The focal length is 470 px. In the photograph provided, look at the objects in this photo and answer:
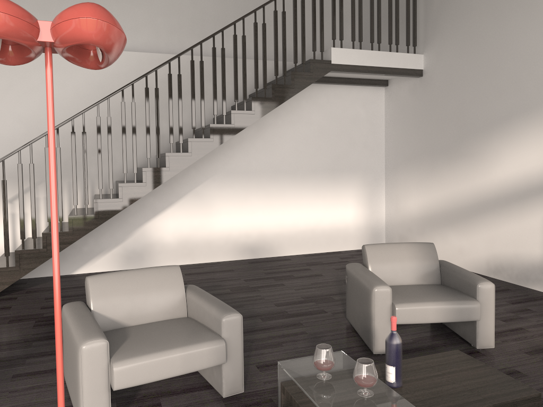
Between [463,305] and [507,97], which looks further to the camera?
[507,97]

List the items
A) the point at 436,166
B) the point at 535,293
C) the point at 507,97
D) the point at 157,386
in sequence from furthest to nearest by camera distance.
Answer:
the point at 436,166 > the point at 507,97 > the point at 535,293 > the point at 157,386

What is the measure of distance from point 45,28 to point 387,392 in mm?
2059

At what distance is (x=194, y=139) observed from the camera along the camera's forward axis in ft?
18.9

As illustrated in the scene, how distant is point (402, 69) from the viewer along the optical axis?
6765mm

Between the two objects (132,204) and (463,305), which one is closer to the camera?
(463,305)

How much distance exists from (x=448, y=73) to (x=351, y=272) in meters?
3.69

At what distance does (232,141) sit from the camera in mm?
6966

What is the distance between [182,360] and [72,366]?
0.62m

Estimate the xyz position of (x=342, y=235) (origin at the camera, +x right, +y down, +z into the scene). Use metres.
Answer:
(1.15, 0.82, 7.66)

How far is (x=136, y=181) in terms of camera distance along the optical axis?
5.57m

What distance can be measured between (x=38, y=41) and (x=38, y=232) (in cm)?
574

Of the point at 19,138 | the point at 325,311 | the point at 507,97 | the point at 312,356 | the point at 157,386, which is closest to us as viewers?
the point at 312,356

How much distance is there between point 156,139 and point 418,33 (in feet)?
13.6

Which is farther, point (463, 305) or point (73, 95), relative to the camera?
point (73, 95)

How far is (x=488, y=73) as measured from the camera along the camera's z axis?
18.8 feet

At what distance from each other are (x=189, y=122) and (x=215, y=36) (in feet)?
6.33

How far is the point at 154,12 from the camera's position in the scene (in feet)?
24.5

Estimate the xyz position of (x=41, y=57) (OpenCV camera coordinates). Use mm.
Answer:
(-2968, -1648, 6054)

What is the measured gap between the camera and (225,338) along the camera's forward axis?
9.25 ft

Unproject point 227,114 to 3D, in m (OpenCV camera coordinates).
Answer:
(-0.57, -0.92, 6.10)

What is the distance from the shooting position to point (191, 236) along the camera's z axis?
6.81m

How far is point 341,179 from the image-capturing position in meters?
7.61
